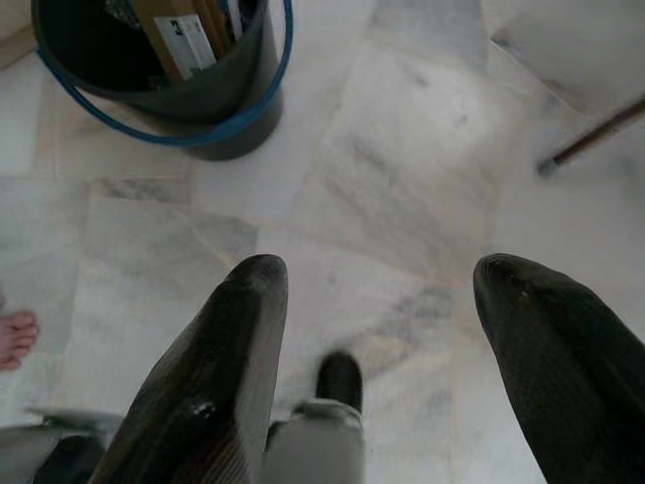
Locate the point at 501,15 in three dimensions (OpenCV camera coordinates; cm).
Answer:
(34.7, -41.6, 76.4)

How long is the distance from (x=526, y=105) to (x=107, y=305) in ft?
2.72

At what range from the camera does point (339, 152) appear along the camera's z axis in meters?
0.73

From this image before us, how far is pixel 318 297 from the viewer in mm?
689

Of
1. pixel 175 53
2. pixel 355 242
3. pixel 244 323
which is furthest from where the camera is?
pixel 355 242

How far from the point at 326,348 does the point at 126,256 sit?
385 millimetres

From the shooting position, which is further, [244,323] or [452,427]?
[452,427]

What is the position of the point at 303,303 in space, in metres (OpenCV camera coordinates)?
(-0.024, 0.113, 0.689)

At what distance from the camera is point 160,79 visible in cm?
67.7

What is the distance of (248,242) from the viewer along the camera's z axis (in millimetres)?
714

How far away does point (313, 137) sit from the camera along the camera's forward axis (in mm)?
737

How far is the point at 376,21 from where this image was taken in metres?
0.77

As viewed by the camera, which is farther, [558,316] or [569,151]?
[569,151]

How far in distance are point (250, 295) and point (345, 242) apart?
0.63 meters

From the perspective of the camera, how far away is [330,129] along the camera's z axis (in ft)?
2.42

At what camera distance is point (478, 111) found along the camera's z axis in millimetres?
734

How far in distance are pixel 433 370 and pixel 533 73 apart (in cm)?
56.7

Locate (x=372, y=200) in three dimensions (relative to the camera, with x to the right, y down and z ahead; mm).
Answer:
(95, -63, 714)

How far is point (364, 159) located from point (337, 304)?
0.847ft

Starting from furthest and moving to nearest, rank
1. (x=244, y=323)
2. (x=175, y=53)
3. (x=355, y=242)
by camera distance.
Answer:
(x=355, y=242) → (x=175, y=53) → (x=244, y=323)

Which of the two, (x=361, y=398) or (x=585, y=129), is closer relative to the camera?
(x=361, y=398)

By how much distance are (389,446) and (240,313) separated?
0.67 meters

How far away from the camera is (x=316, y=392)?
650mm
